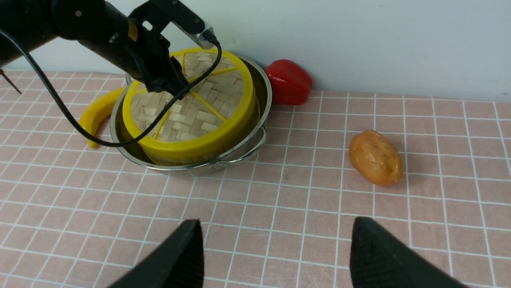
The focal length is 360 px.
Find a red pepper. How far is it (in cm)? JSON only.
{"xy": [290, 78], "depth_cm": 64.3}
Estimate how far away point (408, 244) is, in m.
0.496
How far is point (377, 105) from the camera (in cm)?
65.3
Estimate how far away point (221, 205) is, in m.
0.579
